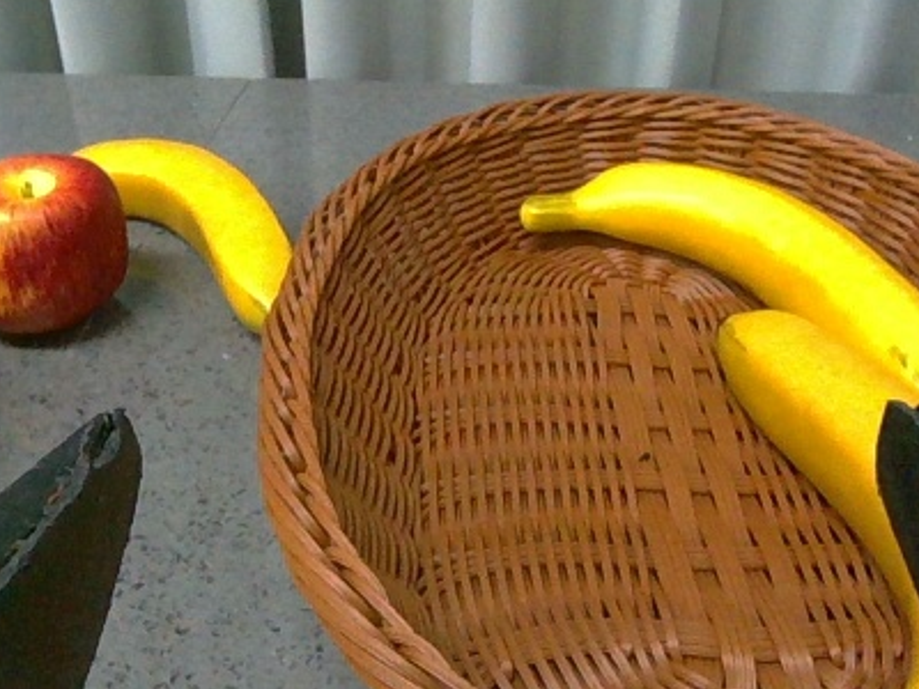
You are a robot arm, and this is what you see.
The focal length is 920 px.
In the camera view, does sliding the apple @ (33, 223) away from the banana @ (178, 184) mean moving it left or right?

left

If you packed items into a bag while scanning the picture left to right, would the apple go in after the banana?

no

